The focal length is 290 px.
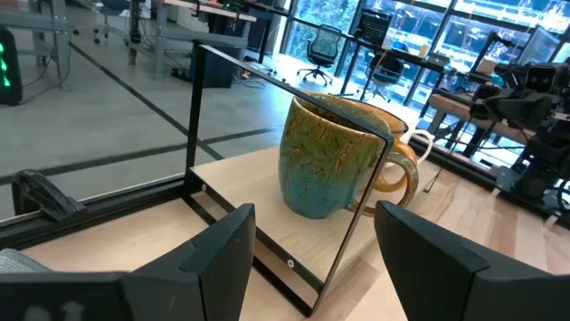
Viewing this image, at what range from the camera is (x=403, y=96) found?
4.146 meters

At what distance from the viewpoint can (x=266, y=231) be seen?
0.276m

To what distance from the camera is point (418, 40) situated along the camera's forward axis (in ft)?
12.887

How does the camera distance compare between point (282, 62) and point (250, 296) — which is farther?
point (282, 62)

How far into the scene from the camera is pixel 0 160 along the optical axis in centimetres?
153.3

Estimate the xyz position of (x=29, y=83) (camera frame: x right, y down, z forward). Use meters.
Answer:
(-2.066, -0.621, 2.364)

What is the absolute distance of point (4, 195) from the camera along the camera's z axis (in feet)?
4.400

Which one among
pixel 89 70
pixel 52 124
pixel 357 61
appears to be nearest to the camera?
pixel 52 124

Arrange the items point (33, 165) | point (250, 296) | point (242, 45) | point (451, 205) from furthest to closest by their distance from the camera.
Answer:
point (242, 45)
point (33, 165)
point (451, 205)
point (250, 296)

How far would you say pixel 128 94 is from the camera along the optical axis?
2.686m

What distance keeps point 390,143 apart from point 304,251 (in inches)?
5.22

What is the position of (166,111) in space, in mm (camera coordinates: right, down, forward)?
(-1040, -430, 2587)

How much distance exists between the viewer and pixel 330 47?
456.1 centimetres

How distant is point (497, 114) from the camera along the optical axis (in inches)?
21.46

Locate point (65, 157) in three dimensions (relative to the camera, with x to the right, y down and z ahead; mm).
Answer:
(-1270, -15, 1687)

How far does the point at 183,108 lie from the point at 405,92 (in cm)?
302.2

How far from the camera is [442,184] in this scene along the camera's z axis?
612 mm

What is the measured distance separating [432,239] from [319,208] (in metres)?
0.224

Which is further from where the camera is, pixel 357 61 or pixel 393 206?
pixel 357 61

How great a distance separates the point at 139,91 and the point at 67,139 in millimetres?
1091

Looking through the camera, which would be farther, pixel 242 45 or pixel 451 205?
pixel 242 45

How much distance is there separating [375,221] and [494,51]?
153.07 inches

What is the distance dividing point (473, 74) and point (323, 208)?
327.6 cm
